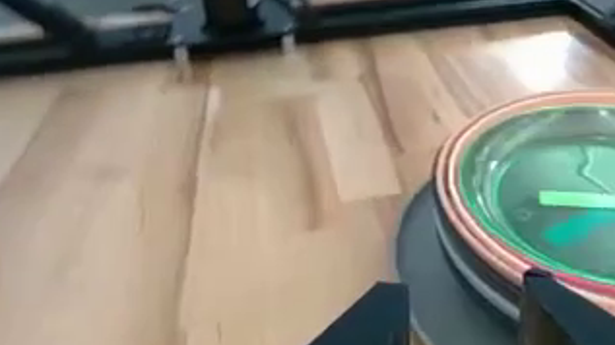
- closer one (the surface at [49, 252], the surface at [441, 229]): the surface at [441, 229]
- est. distance the surface at [342, 179] to the surface at [66, 322]: 18 cm
- the surface at [342, 179] distance from viewpoint: 42 cm
- the surface at [134, 231] camera depth: 40 cm
- depth of the surface at [447, 202]: 28 cm
- distance the surface at [441, 229] to the surface at [495, 254]: 5 cm
